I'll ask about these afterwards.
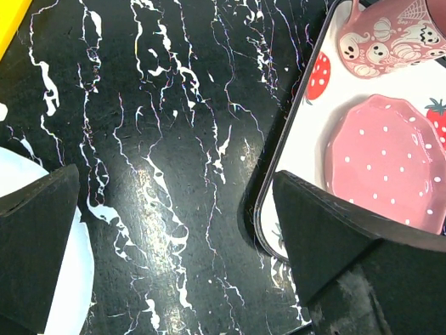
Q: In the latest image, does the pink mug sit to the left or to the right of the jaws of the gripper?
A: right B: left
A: A
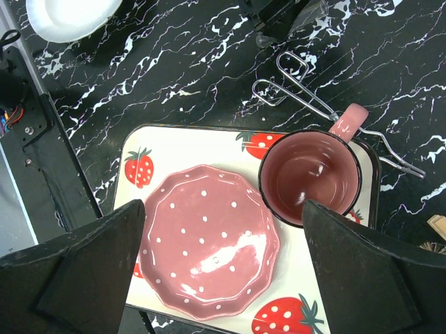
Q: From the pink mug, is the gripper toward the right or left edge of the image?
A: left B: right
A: A
